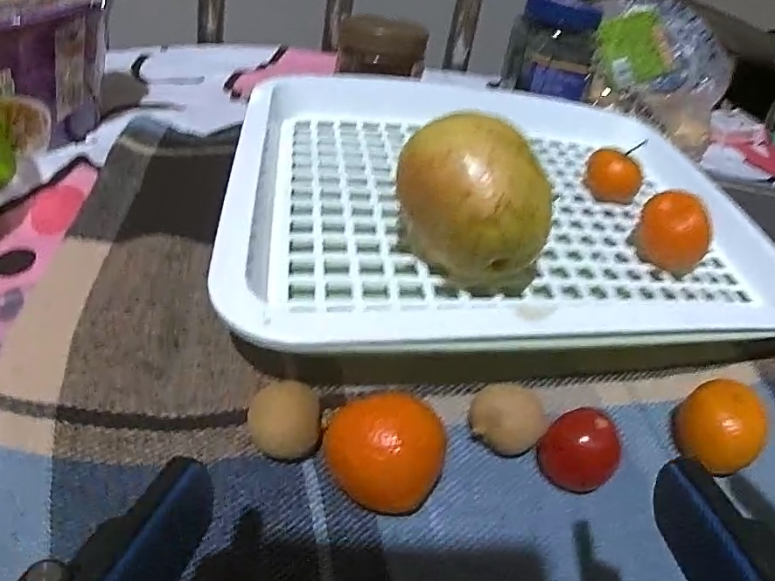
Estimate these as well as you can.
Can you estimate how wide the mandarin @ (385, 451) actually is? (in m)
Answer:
0.037 m
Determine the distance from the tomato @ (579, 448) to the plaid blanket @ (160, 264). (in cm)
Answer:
19.1 cm
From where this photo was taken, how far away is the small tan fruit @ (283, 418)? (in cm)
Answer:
16.4 cm
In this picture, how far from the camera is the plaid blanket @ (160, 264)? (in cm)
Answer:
22.1 cm
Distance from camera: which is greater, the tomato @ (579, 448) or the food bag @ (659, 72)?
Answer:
the food bag
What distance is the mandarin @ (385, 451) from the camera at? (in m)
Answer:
0.148 m
